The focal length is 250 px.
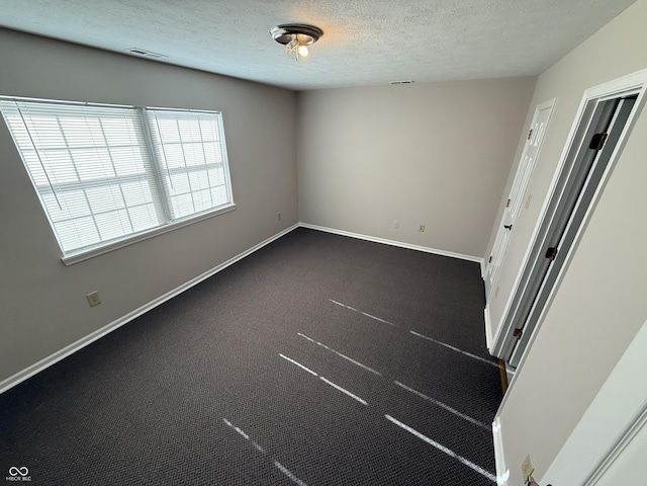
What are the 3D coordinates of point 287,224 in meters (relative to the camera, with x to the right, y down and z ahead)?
(-0.65, -0.34, 4.59)

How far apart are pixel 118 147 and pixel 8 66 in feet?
2.27

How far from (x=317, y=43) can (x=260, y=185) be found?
90.9 inches

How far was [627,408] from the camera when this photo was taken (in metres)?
0.45

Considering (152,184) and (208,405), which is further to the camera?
(152,184)

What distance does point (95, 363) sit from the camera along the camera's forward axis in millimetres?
2012

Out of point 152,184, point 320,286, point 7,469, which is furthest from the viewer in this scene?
point 320,286

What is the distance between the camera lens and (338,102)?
3.75 m

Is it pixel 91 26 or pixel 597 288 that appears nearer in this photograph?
pixel 597 288

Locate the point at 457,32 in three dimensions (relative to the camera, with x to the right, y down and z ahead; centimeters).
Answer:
(76, -120, 145)

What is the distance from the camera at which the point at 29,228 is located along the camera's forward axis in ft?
5.80

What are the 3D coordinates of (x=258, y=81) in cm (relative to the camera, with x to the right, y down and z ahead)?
(-81, -201, 317)

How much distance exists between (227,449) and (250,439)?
0.42ft

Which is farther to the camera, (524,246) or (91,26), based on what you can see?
(524,246)

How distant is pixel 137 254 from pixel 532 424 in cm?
309

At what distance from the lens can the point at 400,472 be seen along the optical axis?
1399mm

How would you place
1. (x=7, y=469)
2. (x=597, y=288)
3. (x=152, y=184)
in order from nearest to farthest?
1. (x=597, y=288)
2. (x=7, y=469)
3. (x=152, y=184)

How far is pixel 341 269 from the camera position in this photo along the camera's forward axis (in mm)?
3404

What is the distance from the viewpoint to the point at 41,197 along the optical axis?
1.80 metres

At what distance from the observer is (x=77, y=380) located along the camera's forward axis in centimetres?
188

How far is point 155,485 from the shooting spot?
1339 millimetres

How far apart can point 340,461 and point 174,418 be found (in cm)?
108

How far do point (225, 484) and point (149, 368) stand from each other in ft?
3.59
